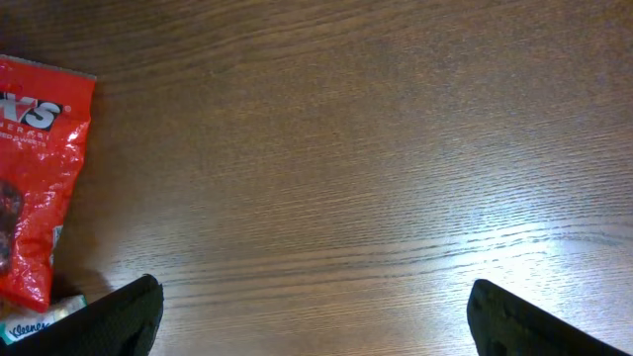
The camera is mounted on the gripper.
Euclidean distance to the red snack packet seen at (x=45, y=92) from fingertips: 22.3 centimeters
